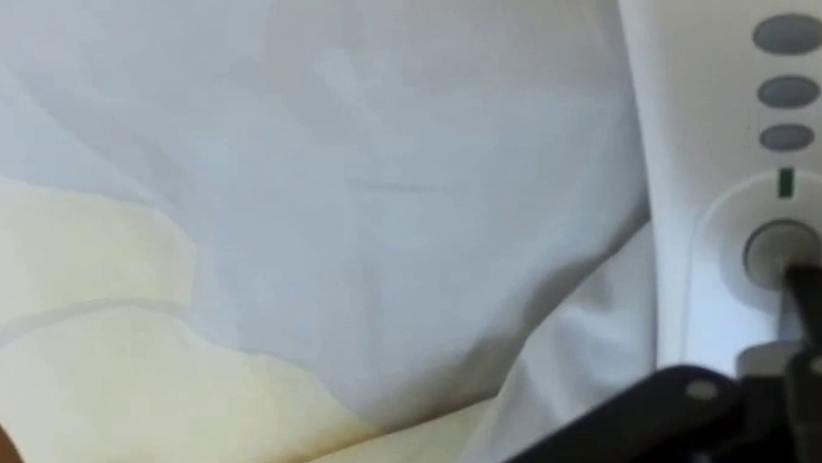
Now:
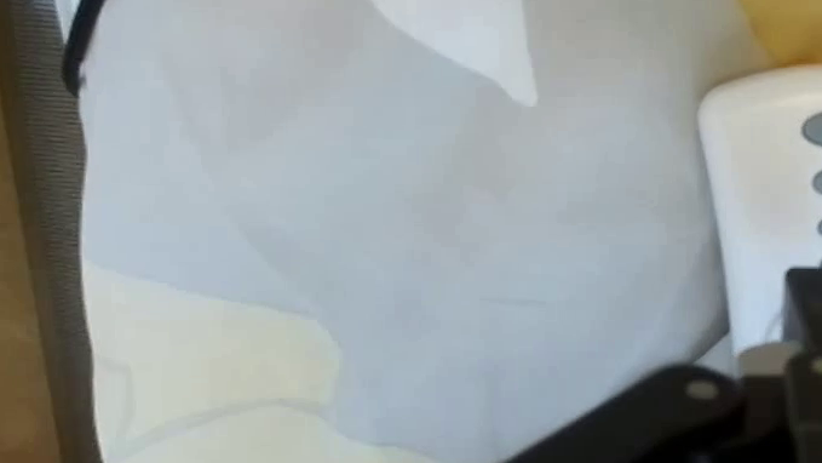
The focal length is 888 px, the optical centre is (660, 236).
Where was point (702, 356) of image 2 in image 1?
[620, 251]
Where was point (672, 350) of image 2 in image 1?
[585, 246]
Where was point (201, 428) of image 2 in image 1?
[53, 330]
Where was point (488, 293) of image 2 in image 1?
[354, 178]
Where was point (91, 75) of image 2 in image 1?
out of view
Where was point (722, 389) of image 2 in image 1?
on the gripper
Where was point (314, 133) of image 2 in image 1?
out of view
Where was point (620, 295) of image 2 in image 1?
[510, 180]
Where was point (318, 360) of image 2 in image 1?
[170, 255]
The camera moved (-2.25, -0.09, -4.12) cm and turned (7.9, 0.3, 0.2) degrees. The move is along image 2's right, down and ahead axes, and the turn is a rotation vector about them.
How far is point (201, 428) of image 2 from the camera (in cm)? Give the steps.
Match in image 1: (53, 330)
Lens distortion: small
Without the rotation = (53, 330) rotated by (-7.9, -0.3, -0.2) degrees = (31, 459)
Parallax in x = 31 − 201 = -170 px
Pixels from centre = 31 − 660 = -629 px
Depth = (focal length × move right − pixels from centre × move ahead) / parallax = (888 × (-2.25) − (-629) × (-4.12)) / (-170) = (-1998 − 2591.48) / (-170) = -4589.48 / (-170) = 27.0 cm
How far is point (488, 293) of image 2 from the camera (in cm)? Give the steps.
Match in image 1: (354, 178)
Lens distortion: small
Without the rotation = (354, 178) rotated by (-7.9, -0.3, -0.2) degrees = (349, 302)
Parallax in x = 349 − 488 = -139 px
Pixels from centre = 349 − 660 = -311 px
Depth = (focal length × move right − pixels from centre × move ahead) / parallax = (888 × (-2.25) − (-311) × (-4.12)) / (-139) = (-1998 − 1281.32) / (-139) = -3279.32 / (-139) = 23.6 cm
